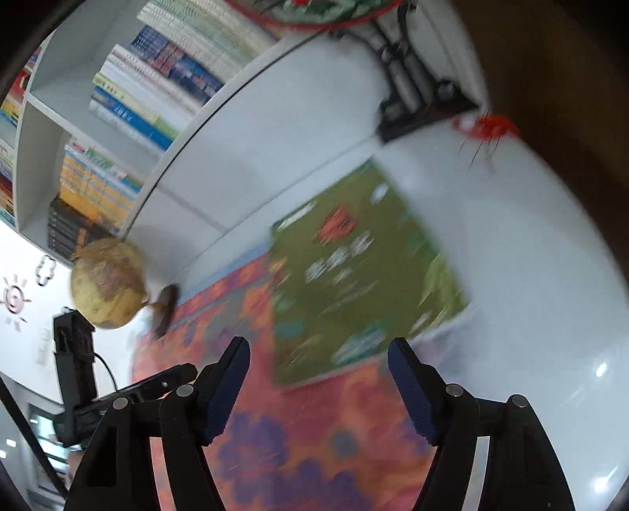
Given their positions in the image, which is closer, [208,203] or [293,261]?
[293,261]

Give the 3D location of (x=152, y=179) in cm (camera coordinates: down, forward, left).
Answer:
(-16.6, 31.6, 27.7)

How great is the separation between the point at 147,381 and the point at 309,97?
364 millimetres

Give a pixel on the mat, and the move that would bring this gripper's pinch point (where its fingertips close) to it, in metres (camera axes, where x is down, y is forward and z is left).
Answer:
(299, 440), offset (0.098, 0.037, 0.015)

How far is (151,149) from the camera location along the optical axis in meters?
0.30

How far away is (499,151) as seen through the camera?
0.548ft

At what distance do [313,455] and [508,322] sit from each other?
172 mm

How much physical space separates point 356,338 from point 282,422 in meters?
0.10

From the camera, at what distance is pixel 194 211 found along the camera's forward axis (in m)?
0.39

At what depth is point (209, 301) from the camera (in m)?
0.36

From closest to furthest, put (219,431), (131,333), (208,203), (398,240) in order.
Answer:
(219,431)
(398,240)
(208,203)
(131,333)

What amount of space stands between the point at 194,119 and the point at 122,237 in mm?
321

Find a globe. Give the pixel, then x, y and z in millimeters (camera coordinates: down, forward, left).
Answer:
(108, 283), at (11, 312, 369)

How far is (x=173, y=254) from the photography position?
1.563ft

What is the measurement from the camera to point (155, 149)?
0.998ft

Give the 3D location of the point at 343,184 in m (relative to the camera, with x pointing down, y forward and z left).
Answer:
(-0.112, 0.276, -0.032)

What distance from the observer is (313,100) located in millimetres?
254

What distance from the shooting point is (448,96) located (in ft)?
0.69

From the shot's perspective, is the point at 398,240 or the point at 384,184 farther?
the point at 384,184

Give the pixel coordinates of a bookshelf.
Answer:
(118, 118)
